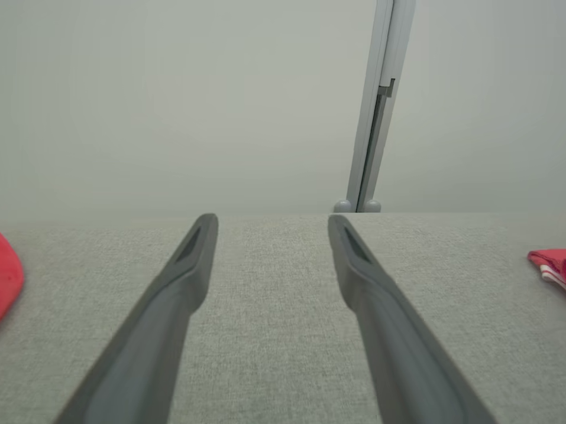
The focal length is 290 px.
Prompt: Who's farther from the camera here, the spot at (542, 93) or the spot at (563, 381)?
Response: the spot at (542, 93)

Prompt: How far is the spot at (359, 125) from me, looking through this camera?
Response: 58 cm

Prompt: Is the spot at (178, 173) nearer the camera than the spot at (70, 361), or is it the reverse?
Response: the spot at (70, 361)

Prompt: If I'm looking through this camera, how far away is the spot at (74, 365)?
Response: 17 cm

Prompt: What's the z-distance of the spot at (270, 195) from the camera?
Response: 64 cm

